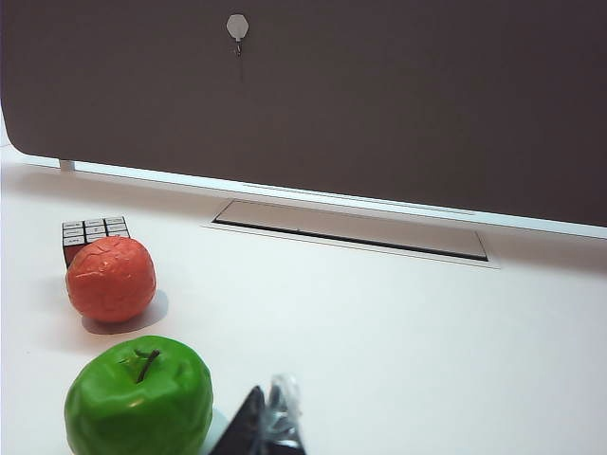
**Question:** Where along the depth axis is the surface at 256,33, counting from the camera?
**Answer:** around 24.0in

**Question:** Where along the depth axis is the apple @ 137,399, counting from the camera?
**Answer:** around 8.9in

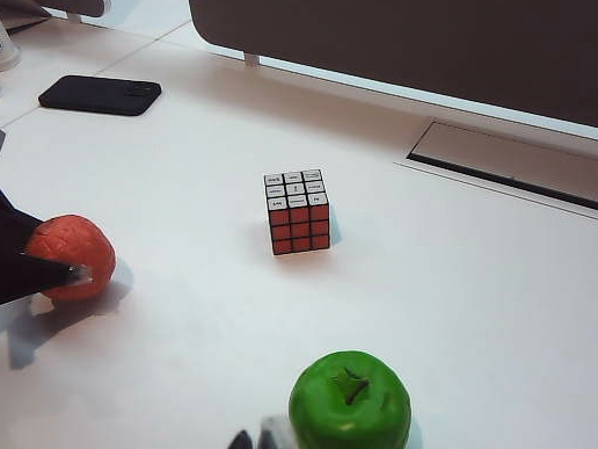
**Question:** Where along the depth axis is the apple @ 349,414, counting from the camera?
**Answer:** around 12.7in

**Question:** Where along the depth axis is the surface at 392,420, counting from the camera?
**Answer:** around 12.6in

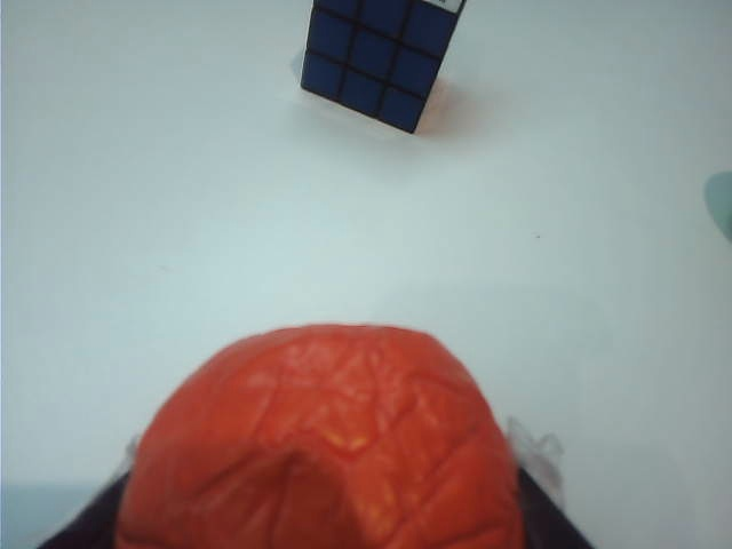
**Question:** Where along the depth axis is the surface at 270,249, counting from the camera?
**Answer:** around 7.6in

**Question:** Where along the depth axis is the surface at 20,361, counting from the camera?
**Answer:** around 5.8in

